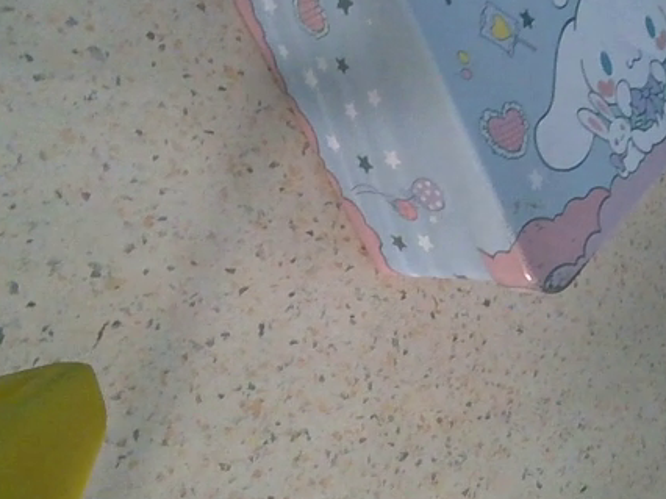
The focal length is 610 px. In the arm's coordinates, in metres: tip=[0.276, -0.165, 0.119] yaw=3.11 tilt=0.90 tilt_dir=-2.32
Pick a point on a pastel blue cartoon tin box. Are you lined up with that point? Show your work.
Pastel blue cartoon tin box: at (491, 25)
Spot straight below the gripper: (163, 336)
Gap right in the image: about 0.057 m
Gap up in the image: about 0.086 m
Image right, in the arm's axes = (cos(yaw), sin(yaw)) = (cos(3.11), sin(3.11)) = (-1.000, 0.032)
Image up, in the arm's axes = (-sin(yaw), cos(yaw)) = (-0.032, -1.000)
Move = gap right * image right + gap up * image up = 0.057 * (-1.000, 0.032) + 0.086 * (-0.032, -1.000) = (-0.060, -0.084) m
New position = tip + move = (0.276, -0.165) + (-0.060, -0.084) = (0.216, -0.249) m
Distance to move = sqrt((-0.060)^2 + (-0.084)^2) = 0.103 m
Lined up (within 0.02 m)? 0.103 >= 0.02, so no
